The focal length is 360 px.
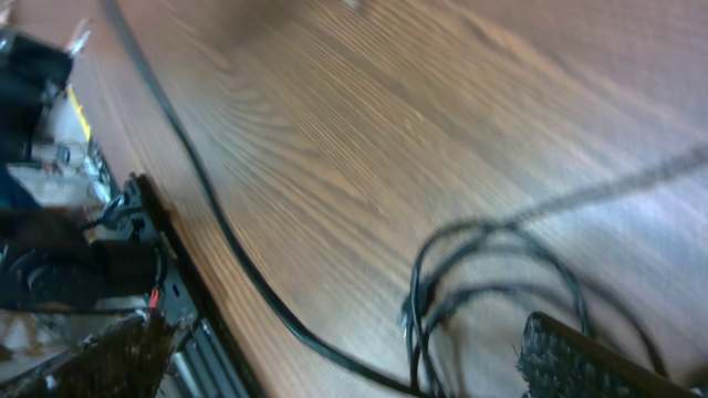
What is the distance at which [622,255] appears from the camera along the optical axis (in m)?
0.20

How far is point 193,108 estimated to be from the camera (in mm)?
460

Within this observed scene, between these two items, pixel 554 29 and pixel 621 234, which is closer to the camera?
pixel 621 234

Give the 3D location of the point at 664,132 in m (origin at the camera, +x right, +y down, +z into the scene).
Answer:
(0.175, -0.036, 0.199)

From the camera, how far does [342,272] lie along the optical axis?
0.31m

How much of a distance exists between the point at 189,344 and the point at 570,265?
1.204ft

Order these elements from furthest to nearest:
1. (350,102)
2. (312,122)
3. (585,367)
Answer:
(312,122), (350,102), (585,367)

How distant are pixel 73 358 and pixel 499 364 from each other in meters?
0.23

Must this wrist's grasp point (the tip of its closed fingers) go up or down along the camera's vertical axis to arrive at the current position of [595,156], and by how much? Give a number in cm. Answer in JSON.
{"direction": "up", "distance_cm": 5.9}

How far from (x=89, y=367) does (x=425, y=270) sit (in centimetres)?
22.7

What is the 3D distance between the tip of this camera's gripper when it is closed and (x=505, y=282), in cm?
17.4

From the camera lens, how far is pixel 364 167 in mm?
305

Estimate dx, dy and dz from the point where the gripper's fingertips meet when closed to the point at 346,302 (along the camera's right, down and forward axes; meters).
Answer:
(-0.003, 0.053, 0.205)

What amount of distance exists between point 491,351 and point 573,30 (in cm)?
21.5

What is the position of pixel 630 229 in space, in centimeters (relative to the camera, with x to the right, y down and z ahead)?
(15.8, 1.8, 20.2)

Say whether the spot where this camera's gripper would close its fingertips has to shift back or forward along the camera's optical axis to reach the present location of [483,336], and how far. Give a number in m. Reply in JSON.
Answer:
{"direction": "forward", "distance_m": 0.144}

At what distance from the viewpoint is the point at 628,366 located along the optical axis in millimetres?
65

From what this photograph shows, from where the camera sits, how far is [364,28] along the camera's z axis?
1.056 ft

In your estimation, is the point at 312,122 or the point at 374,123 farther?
the point at 312,122

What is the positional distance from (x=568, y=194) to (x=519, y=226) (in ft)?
0.11

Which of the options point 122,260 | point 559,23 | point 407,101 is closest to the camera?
point 559,23

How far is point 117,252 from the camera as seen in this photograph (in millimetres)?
369

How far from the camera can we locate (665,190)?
0.643 ft

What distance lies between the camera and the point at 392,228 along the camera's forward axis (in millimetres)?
285

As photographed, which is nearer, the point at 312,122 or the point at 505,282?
the point at 505,282

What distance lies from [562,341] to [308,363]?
0.909 feet

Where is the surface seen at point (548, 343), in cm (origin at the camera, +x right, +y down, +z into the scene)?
(4.5, 3.4, 8.2)
